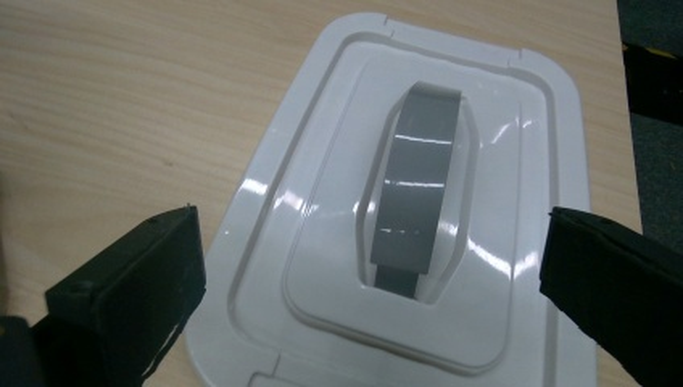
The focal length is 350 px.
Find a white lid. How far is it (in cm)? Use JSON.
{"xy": [322, 242], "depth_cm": 15.8}
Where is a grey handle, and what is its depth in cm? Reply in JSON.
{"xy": [419, 189], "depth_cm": 13.9}
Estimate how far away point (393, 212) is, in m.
0.139
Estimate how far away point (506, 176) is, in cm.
18.6
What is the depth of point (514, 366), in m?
0.142
